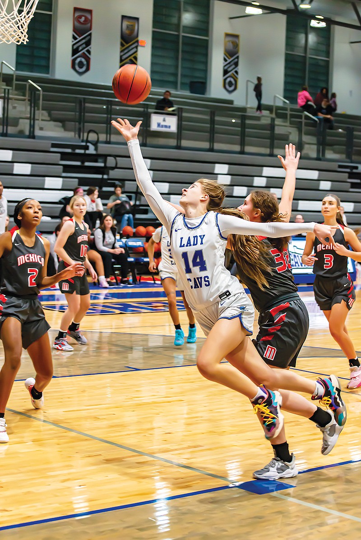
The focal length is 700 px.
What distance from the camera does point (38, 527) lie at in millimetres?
3080

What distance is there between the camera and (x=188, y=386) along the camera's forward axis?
20.0 ft

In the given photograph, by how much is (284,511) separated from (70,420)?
206 cm

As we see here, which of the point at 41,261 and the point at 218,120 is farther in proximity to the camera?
the point at 218,120

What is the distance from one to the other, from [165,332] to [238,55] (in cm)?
1641

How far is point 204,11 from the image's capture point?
22.6 m

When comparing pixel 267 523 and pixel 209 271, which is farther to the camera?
pixel 209 271

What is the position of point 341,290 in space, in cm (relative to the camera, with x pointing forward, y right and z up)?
(638, 148, -18)

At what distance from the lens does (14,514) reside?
3238 mm

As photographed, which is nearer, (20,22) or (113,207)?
(20,22)

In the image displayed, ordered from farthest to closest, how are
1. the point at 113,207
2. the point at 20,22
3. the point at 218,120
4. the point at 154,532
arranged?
the point at 218,120
the point at 113,207
the point at 20,22
the point at 154,532

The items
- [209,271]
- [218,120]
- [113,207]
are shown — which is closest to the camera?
[209,271]

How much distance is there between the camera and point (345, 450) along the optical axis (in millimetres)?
4395

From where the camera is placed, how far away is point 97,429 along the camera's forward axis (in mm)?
4711

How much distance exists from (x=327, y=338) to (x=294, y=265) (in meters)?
5.78

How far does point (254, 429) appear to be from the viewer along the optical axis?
4840 millimetres

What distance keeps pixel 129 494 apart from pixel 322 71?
24175 mm

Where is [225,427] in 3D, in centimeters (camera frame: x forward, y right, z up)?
(486, 32, -110)

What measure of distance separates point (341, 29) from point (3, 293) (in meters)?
23.7

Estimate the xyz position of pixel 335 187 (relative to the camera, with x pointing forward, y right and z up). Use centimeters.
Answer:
(2038, 456, 243)

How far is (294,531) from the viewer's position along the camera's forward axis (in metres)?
3.08

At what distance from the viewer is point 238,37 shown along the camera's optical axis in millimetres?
23234

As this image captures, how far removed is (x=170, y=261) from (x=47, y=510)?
5.04 metres
